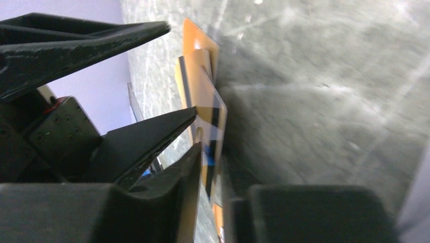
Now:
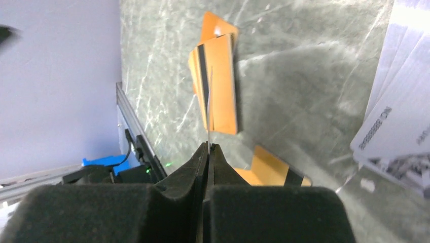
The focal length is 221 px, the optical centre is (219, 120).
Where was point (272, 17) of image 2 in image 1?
[255, 35]
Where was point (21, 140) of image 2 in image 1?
hidden
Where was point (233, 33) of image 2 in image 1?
[211, 50]
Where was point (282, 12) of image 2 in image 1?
[267, 29]
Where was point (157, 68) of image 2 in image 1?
[153, 76]
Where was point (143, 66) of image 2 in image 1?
[143, 71]
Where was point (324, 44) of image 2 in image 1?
[327, 89]
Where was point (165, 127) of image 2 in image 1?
hidden
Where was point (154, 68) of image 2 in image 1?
[151, 75]
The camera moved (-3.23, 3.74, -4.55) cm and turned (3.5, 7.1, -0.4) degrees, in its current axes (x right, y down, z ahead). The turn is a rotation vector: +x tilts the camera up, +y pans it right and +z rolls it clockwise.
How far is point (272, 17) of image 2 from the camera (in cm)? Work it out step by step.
In image 1: (255, 35)
Lens distortion: small
With the camera's turn undone = (255, 35) rotated by (-3.5, -7.1, 0.4) degrees = (227, 51)
Disparity in x = 227 - 272 = -45 px
Pixels from centre = 227 - 219 = 8 px
Depth = (focal length * move right - pixels from centre * move ahead) / disparity = (221 * (-3.23) - 8 * (-4.55)) / (-45) = (-713.83 - (-36.4)) / (-45) = -677.43 / (-45) = 15.1 cm
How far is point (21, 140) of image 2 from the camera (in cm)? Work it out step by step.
In image 1: hidden, so can't triangulate
Depth: about 55.0 cm
